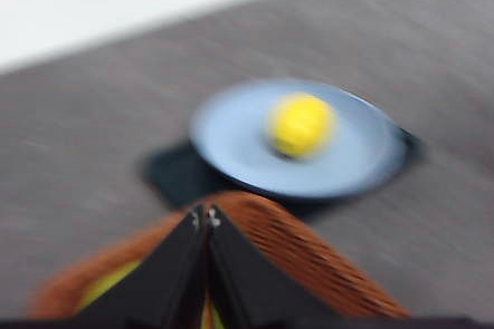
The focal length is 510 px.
the lemon near (302, 119) width across (mm): 64
the lemon near (302, 119) depth value (mm): 511
